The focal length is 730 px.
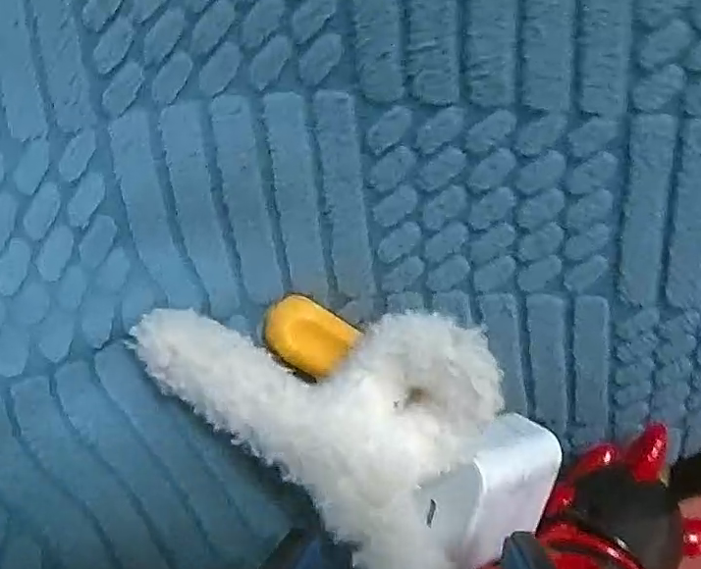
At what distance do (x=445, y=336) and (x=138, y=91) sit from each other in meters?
0.099

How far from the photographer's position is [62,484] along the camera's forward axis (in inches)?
6.14

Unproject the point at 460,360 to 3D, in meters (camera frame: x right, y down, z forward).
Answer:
(0.027, 0.018, 0.176)

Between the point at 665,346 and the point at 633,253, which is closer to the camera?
the point at 633,253

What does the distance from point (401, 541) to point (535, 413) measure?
98mm

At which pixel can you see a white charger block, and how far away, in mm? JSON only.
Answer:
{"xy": [494, 488], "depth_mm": 196}

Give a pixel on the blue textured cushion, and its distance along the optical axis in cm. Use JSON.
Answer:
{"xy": [414, 55], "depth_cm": 16.9}

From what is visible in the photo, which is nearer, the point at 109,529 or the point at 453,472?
the point at 109,529

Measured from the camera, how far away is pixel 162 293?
0.198m

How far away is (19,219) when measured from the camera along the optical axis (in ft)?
0.576

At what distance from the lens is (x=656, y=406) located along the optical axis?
23.8 centimetres

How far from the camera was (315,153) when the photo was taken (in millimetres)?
193

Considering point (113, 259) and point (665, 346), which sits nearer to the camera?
point (113, 259)

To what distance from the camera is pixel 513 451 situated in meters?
0.208

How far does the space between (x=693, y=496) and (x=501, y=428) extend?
4.40 inches

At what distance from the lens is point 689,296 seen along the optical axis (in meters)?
0.203

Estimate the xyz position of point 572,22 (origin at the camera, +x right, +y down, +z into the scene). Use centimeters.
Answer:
(5.0, -6.2, 15.7)

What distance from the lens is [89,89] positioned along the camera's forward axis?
17.4 cm

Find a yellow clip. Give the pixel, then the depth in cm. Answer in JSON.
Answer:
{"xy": [307, 341], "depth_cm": 21.2}

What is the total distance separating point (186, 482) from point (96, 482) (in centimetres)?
2.6
